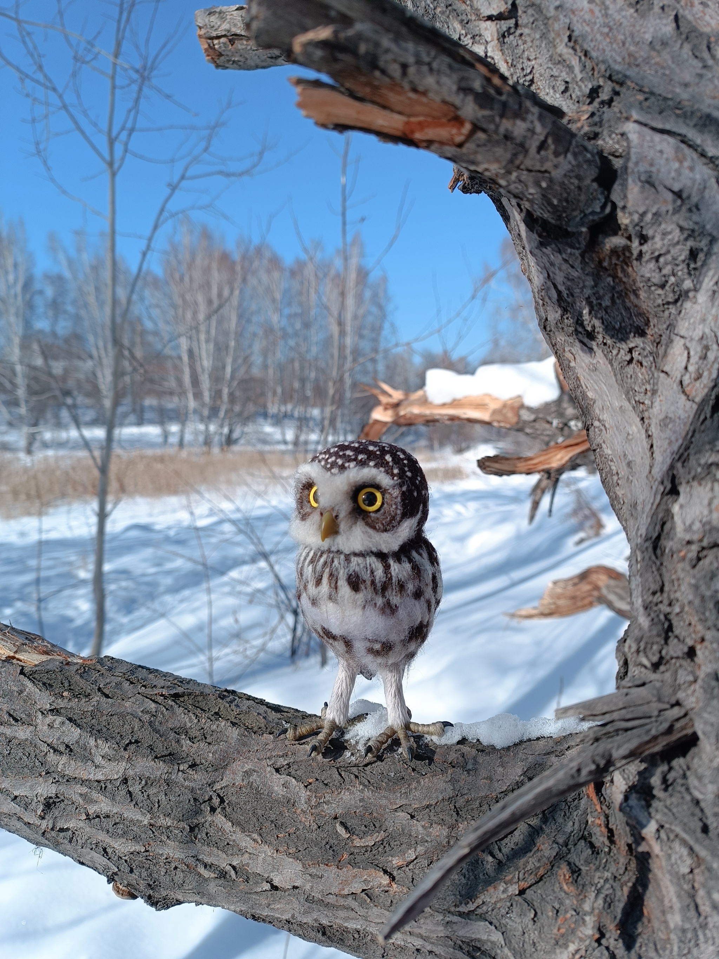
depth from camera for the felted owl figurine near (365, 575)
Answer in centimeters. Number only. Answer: 39.9
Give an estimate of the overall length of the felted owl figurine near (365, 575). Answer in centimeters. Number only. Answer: 19.7
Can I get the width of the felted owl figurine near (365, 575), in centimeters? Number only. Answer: 8.9
